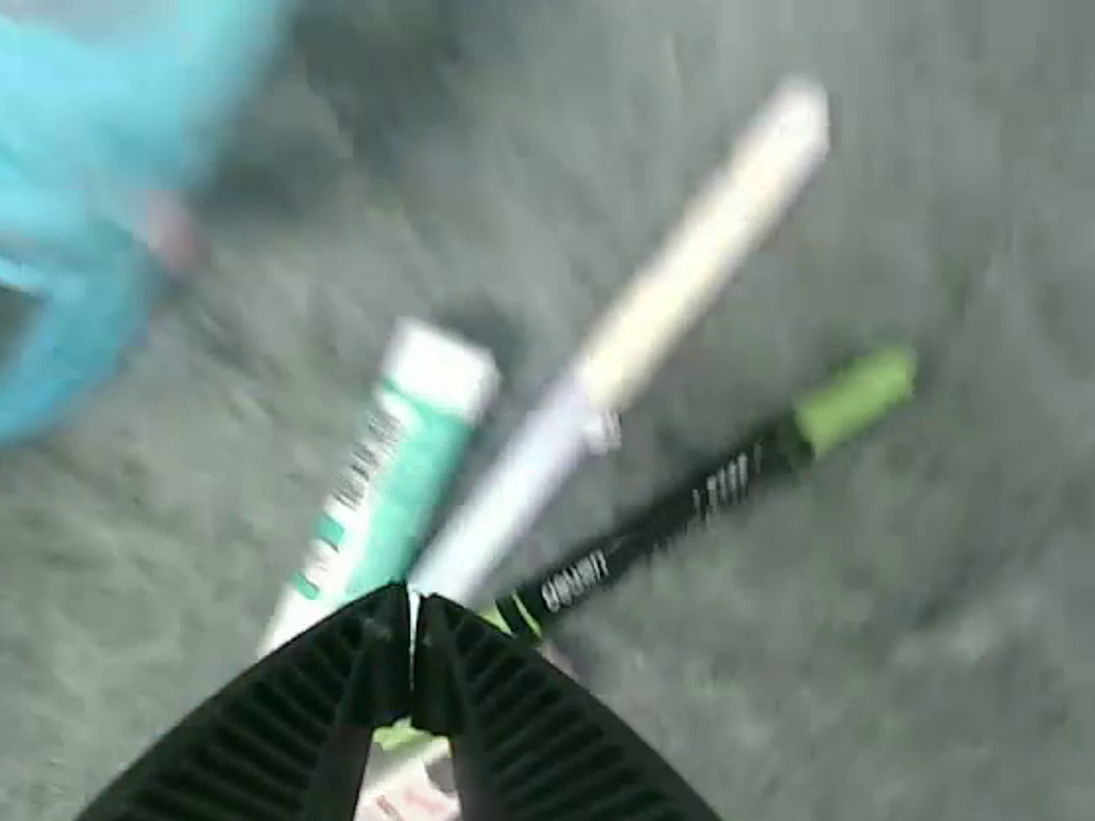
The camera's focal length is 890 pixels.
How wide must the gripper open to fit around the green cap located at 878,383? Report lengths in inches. The green cap located at 878,383: about 0.5 inches.
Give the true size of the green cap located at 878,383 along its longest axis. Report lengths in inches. Estimated 1.1 inches.
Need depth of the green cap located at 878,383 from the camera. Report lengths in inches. 7.4 inches from the camera.
